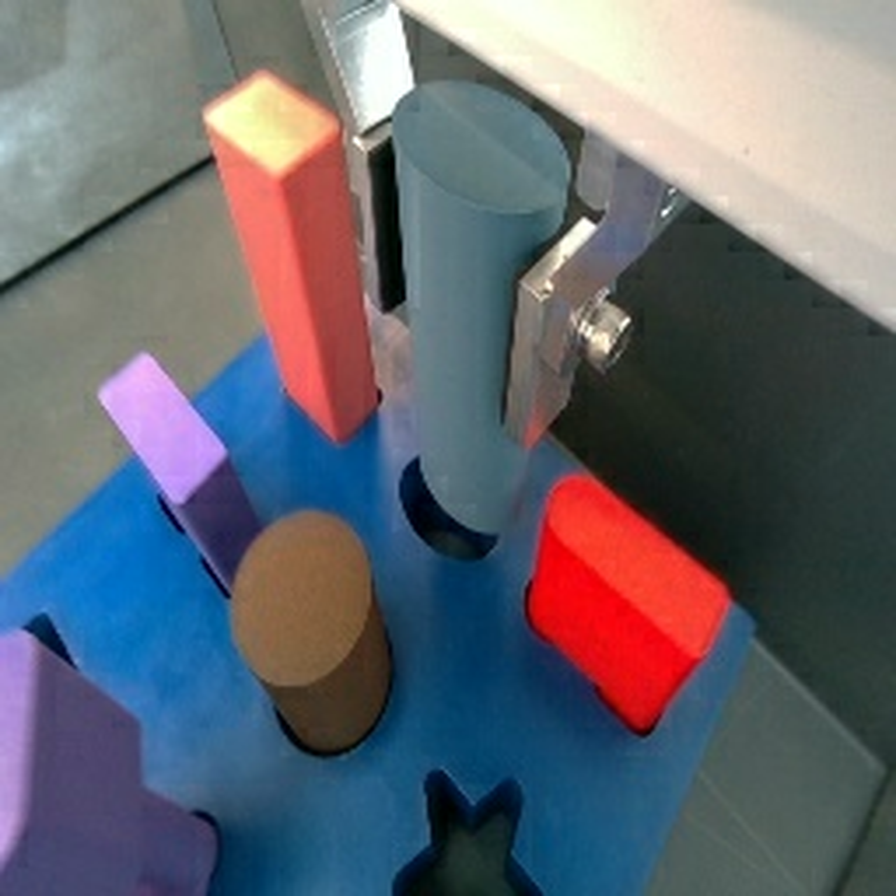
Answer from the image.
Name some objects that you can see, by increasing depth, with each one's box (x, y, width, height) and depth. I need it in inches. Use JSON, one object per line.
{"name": "purple block", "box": [0, 630, 217, 266], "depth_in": 3.9}
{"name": "brown cylinder", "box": [231, 511, 161, 241], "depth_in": 5.9}
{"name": "red block", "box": [528, 476, 204, 259], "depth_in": 6.0}
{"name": "orange rectangular block", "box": [203, 74, 175, 367], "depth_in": 6.3}
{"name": "purple block", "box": [98, 354, 161, 234], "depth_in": 6.8}
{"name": "blue shape sorting board", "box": [0, 340, 752, 556], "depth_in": 7.4}

